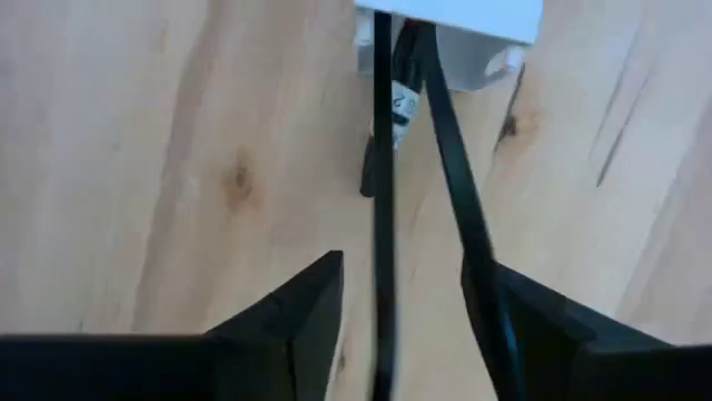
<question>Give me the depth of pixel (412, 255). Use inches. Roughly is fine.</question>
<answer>7 inches.</answer>
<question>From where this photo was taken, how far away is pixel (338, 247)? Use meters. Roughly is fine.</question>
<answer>0.17 meters.</answer>
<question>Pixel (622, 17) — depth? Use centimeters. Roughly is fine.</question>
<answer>17 centimeters.</answer>
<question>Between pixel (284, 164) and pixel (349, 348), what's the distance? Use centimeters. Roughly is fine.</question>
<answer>10 centimeters.</answer>
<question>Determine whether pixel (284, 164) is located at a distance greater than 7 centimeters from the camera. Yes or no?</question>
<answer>Yes.</answer>
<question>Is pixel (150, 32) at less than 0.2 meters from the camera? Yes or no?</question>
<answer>Yes.</answer>
